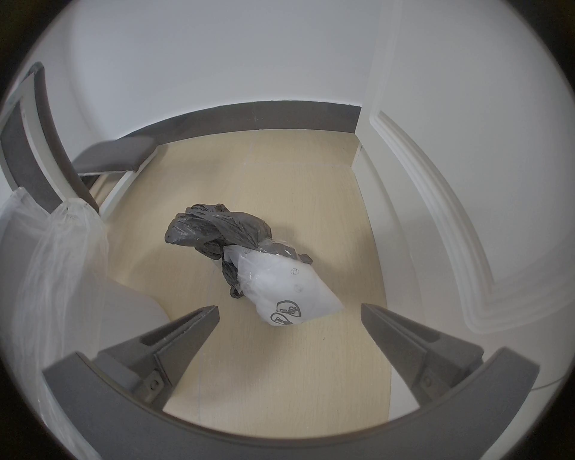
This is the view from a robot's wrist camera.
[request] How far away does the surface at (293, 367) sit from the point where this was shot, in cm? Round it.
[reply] 15 cm
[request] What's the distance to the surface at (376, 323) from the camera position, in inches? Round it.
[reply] 3 in
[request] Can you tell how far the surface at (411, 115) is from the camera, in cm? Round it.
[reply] 11 cm
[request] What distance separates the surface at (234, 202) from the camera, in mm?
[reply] 284 mm
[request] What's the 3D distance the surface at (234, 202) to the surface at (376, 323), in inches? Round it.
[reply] 11 in
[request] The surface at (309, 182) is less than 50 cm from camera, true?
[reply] yep
